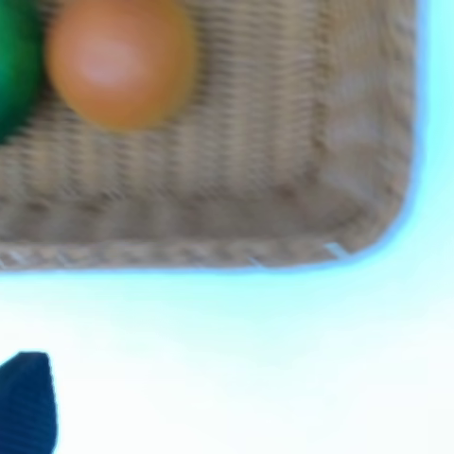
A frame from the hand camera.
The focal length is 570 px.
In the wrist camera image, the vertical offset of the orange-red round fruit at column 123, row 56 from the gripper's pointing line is 4.6cm up.
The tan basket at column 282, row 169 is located 19.5cm from the end effector's fingertips.
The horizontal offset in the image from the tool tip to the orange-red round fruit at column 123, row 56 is 5.1cm to the left.
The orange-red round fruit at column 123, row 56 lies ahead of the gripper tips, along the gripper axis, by 16.2cm.
